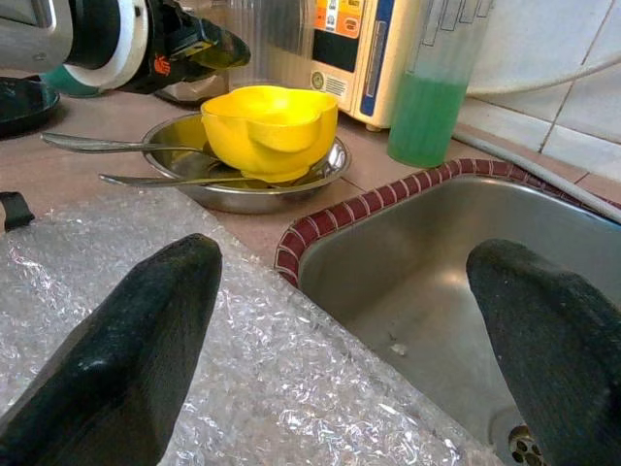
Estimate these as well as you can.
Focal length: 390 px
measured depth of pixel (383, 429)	138 millimeters
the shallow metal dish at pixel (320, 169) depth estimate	326 millimeters
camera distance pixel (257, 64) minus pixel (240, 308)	260 millimeters
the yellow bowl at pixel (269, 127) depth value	248 millimeters
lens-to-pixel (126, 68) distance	205 millimeters
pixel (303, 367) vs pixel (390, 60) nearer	pixel (303, 367)
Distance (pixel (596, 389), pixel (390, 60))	366 millimeters
